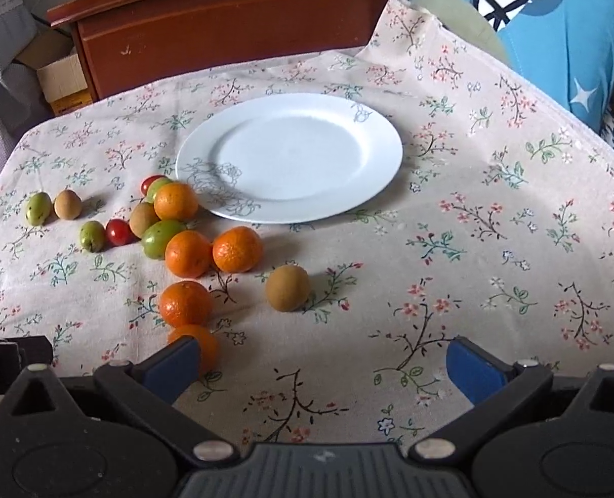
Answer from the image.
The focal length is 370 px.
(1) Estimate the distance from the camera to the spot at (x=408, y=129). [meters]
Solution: About 0.378 meters.
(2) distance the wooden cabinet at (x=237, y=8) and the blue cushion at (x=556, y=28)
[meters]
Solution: 0.376 meters or so.
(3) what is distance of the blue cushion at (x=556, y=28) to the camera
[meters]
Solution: That's 0.216 meters.
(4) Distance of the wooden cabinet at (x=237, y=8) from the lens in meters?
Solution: Its depth is about 0.412 meters.
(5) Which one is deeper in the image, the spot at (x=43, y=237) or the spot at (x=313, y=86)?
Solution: It's the spot at (x=313, y=86).
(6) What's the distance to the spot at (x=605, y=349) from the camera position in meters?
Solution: About 0.190 meters from the camera.
